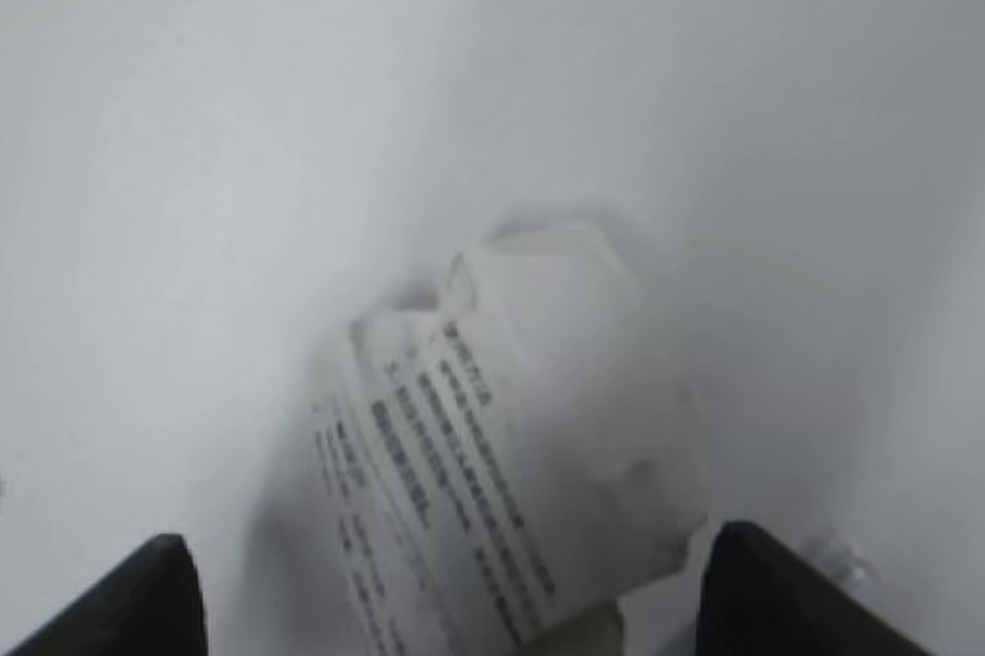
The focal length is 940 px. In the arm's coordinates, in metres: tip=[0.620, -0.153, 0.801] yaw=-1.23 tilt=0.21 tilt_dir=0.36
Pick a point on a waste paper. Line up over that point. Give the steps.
Waste paper: at (502, 502)
Spot straight below the gripper: (457, 605)
Gap right in the picture ≈ 0.005 m
Gap up in the picture ≈ 0.014 m
Picture right, in the arm's axes = (cos(yaw), sin(yaw)) = (cos(-1.23), sin(-1.23)) = (0.334, -0.942)
Picture up, in the arm's axes = (-sin(yaw), cos(yaw)) = (0.942, 0.334)
Move = gap right × picture right + gap up × picture up = 0.005 × (0.334, -0.942) + 0.014 × (0.942, 0.334) = (0.015, 0.000) m
New position = tip + move = (0.620, -0.153) + (0.015, 0.000) = (0.635, -0.153) m
Distance to move = √(0.015² + 0.000²) = 0.015 m
Lined up before the move (within 0.02 m)? 0.015 < 0.02, so yes
